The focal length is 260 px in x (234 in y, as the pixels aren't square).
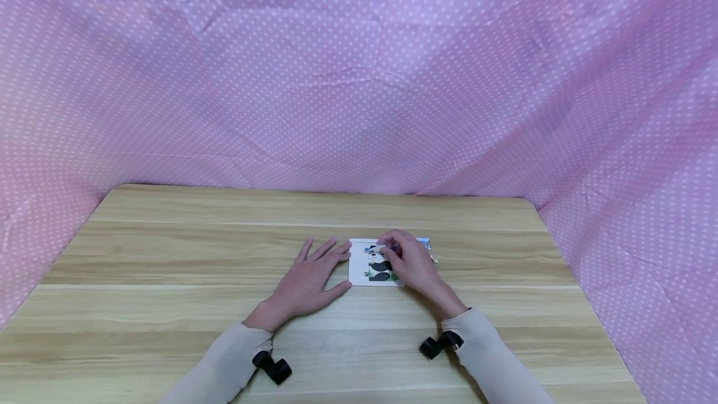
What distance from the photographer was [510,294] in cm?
50.9

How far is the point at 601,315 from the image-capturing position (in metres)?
0.49

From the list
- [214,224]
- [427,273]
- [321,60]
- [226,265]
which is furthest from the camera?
[214,224]

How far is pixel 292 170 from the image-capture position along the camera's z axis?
1.800ft

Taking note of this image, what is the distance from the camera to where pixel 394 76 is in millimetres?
365

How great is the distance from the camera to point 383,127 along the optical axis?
439mm

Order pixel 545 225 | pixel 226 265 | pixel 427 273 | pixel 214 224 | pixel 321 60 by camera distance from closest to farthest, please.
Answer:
1. pixel 321 60
2. pixel 427 273
3. pixel 226 265
4. pixel 214 224
5. pixel 545 225

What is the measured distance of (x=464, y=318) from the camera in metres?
0.40

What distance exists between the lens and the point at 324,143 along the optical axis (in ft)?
1.58

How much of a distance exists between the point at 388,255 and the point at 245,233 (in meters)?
0.30

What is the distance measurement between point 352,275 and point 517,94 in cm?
45.1

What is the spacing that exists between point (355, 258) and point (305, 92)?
34.7 centimetres

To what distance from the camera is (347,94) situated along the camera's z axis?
0.41 m

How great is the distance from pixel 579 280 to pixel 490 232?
0.19m

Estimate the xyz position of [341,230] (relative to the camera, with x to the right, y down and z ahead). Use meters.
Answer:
(-0.046, 0.068, 0.571)

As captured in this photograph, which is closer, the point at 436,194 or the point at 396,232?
the point at 396,232

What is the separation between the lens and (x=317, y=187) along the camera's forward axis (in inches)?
23.97

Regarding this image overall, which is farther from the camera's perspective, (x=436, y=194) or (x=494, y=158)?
(x=436, y=194)

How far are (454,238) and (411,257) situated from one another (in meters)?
0.16

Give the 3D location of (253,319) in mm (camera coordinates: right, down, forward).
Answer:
(-167, 198, 397)

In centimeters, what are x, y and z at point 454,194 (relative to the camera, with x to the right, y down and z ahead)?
(23.4, -2.4, 66.2)

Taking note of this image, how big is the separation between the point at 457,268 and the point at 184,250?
1.783ft

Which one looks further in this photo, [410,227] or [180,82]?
[410,227]
